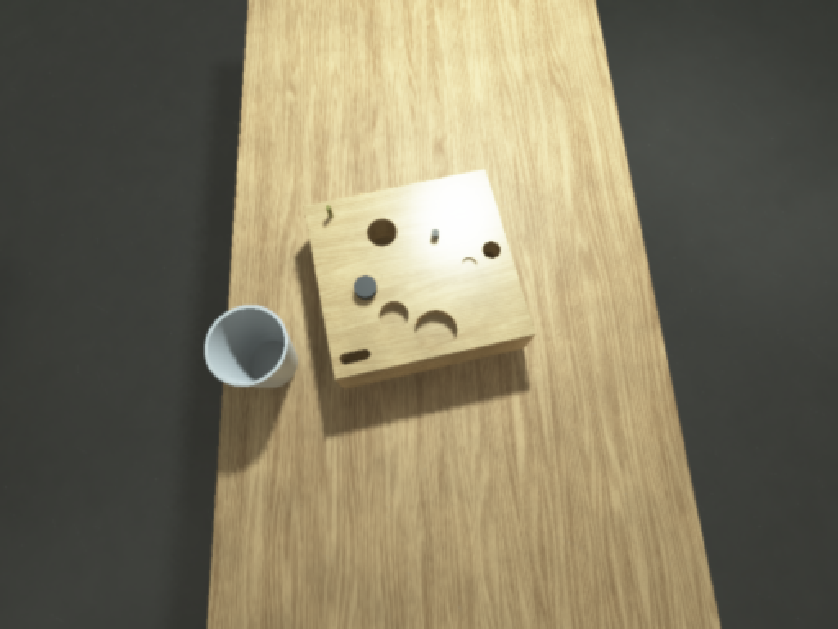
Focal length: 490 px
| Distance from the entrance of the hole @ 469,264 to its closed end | 4 millimetres |
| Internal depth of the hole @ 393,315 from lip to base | 13 millimetres |
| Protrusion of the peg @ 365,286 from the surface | 10 millimetres |
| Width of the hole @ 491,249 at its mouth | 21 millimetres |
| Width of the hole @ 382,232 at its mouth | 34 millimetres |
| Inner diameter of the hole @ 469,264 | 18 millimetres |
